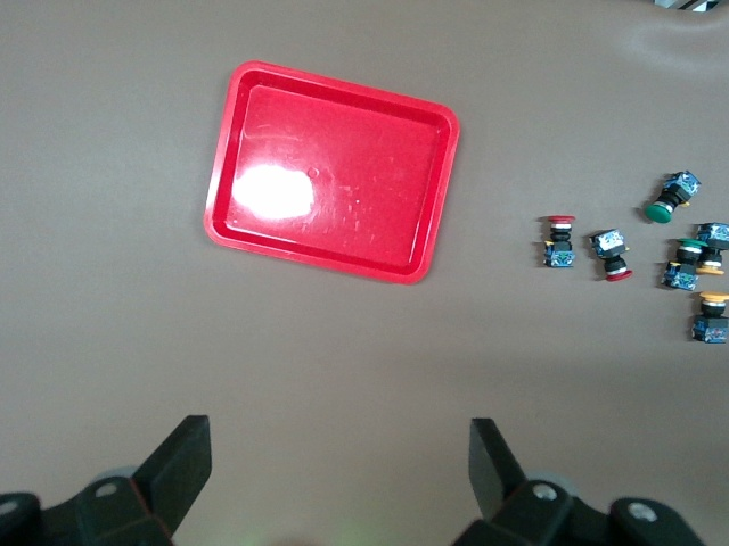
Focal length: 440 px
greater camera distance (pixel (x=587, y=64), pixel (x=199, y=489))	Pixel (x=587, y=64)
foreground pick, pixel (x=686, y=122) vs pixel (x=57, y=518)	Pixel (x=57, y=518)
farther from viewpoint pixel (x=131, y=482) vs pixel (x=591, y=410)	Pixel (x=591, y=410)
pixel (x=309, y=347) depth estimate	68.3 cm
